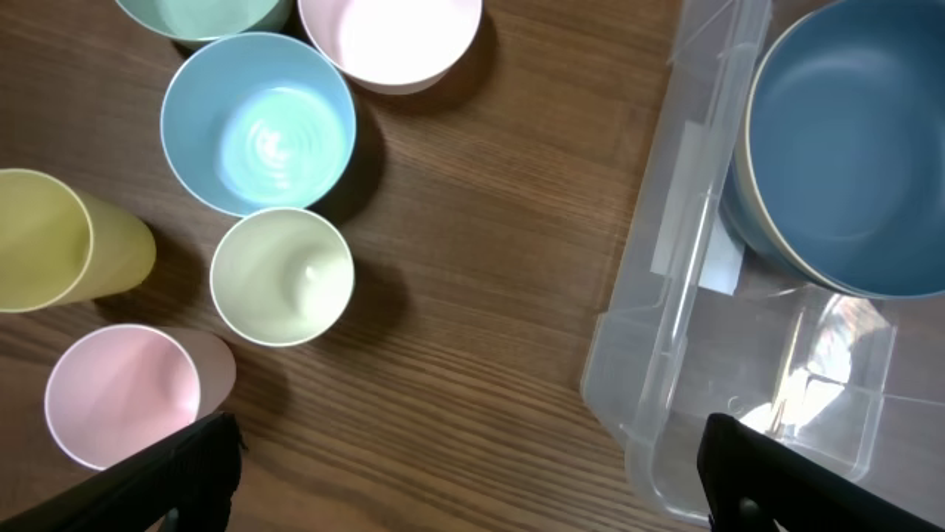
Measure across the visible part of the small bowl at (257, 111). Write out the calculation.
Physical size ≈ 12.0 cm
Edges: (161, 136), (354, 108)
Size in the image = √((354 - 161)² + (136 - 108)²) = 195 px
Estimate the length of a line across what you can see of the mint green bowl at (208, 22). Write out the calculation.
Physical size ≈ 9.2 cm
Edges: (141, 24), (284, 24)
Size in the image = 284 - 141 = 143 px
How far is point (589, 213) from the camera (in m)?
0.365
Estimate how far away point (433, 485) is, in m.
0.344
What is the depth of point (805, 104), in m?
0.367
